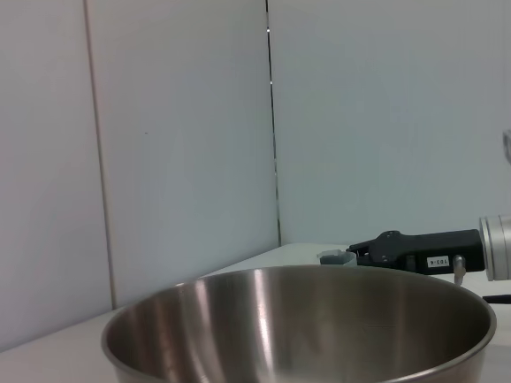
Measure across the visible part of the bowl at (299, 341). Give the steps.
Actual size ~ 19.7 cm
Edge pixels: (102, 341), (488, 341)
Size in the image = 488 - 102 = 386 px
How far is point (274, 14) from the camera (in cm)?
92.7
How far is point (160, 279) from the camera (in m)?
0.718
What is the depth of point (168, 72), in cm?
71.0
